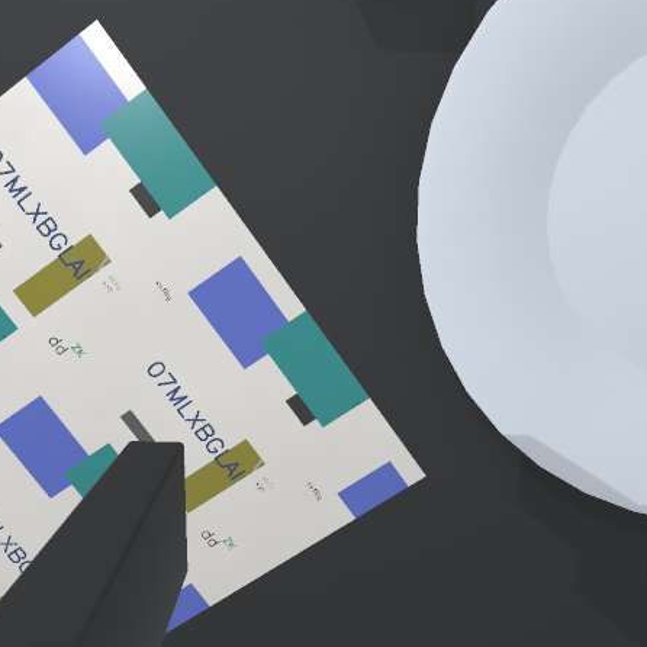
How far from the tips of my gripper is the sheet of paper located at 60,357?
18.9 cm
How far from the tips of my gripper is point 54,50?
20.4 cm
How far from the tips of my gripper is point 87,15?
20.2 cm
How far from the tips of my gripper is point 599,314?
15.4 cm
